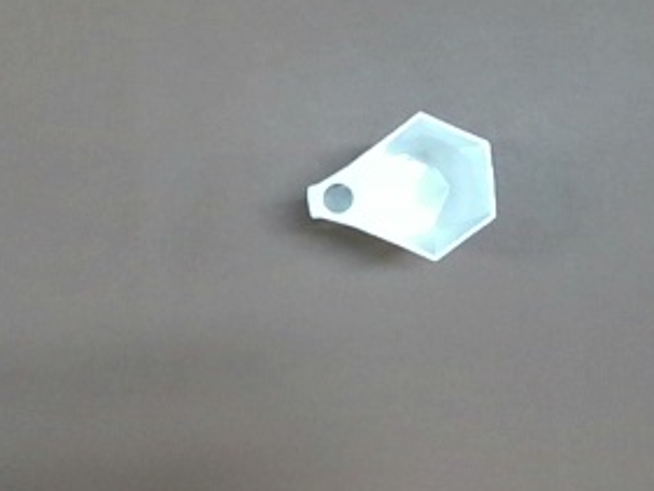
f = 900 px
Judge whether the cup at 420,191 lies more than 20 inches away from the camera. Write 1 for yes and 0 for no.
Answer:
1
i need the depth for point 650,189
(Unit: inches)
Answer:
about 25.0 inches
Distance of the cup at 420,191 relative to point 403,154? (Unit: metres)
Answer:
about 0.026 metres
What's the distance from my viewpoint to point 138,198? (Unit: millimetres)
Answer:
about 627 millimetres
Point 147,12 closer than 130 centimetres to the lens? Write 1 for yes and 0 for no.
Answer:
1
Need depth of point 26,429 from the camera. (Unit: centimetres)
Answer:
about 62.7 centimetres
